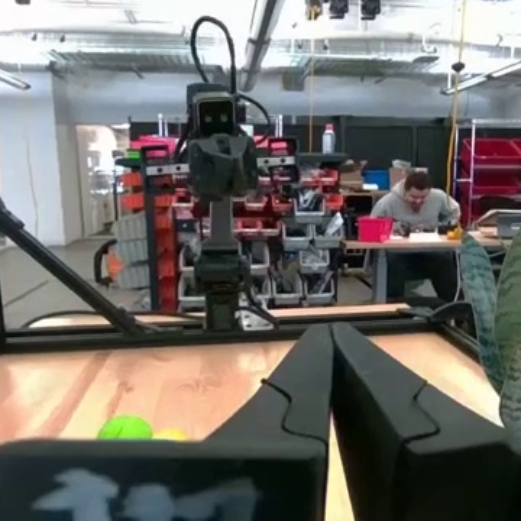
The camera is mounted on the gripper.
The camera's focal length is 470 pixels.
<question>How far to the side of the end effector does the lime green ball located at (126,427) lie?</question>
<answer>0.157 m left to line up with the lime green ball located at (126,427).</answer>
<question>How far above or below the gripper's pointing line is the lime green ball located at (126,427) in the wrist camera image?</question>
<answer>Shift 0.243 m down to line up.</answer>
